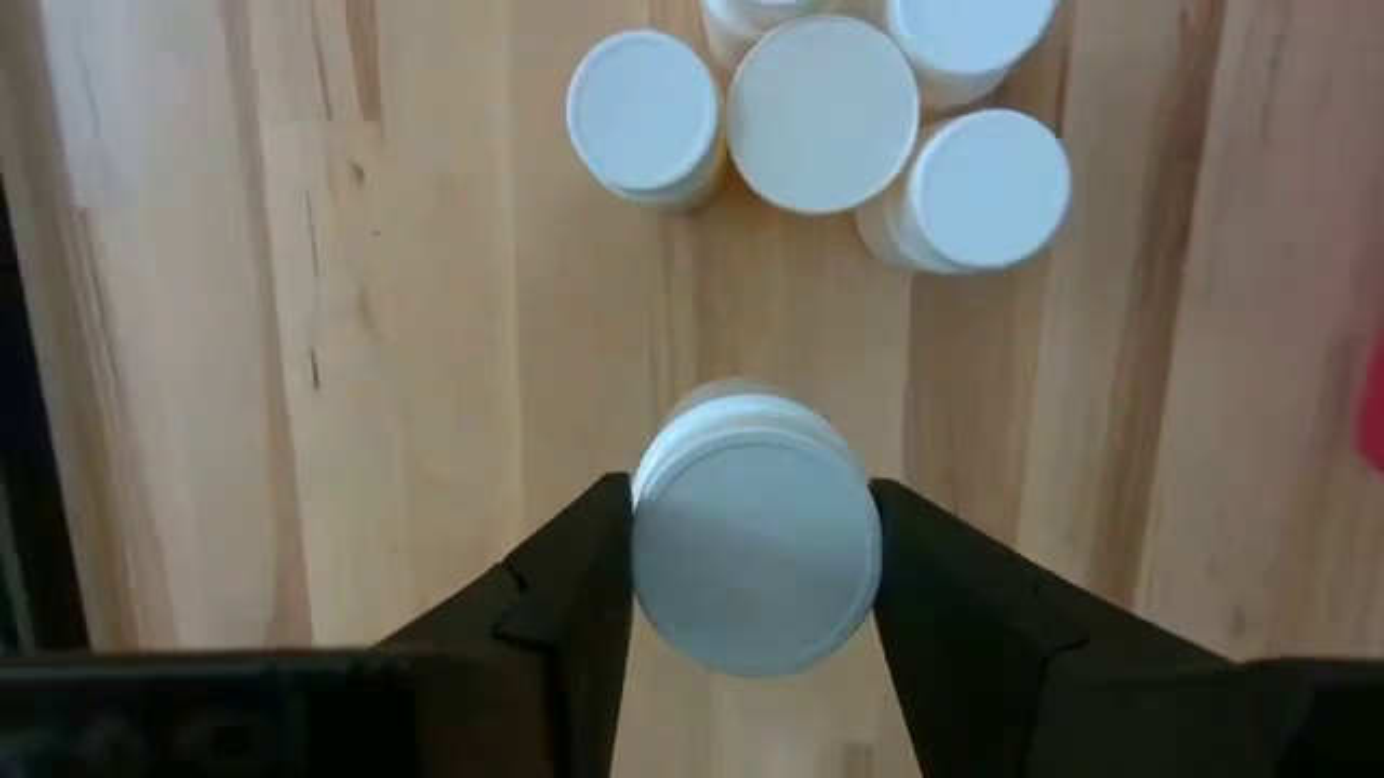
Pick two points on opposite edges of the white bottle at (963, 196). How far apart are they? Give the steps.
Physical size ≈ 3.4 cm
Edges: (957, 119), (970, 270)
Size in the image = √((970 − 957)² + (270 − 119)²) = 152 px
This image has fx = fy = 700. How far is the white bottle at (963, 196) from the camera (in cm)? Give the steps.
Distance = focal length × physical size ÷ size in the image = 700 × 3.4 ÷ 152 = 15.7 cm
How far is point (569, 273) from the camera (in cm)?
24.0
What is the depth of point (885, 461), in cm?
24.6
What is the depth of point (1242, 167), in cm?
21.9
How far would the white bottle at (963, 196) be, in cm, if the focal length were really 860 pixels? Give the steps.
Distance = focal length × physical size ÷ size in the image = 860 × 3.4 ÷ 152 = 19.2 cm
